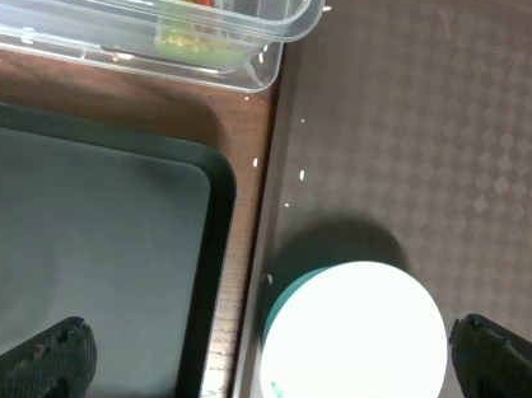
[INFO] sideways move to the brown tray near (449, 139): Right: 5.4 inches.
[INFO] the matte black tray near (45, 218) offset from gripper (L/R): Left: 5.2 inches.
